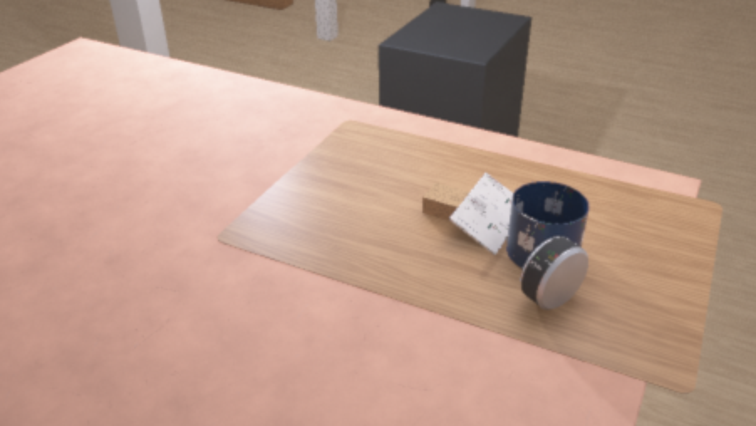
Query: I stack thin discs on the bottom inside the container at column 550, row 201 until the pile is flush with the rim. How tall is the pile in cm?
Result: 7.7
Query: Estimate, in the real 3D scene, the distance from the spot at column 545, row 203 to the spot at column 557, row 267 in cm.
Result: 16.8
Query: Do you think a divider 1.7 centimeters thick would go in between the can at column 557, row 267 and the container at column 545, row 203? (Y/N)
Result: N
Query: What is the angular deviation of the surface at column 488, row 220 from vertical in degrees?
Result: 62
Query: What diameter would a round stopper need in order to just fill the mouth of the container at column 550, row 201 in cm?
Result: 9.4
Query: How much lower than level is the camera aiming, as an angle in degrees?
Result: 36
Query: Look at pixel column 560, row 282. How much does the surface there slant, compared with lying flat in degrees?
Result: 90
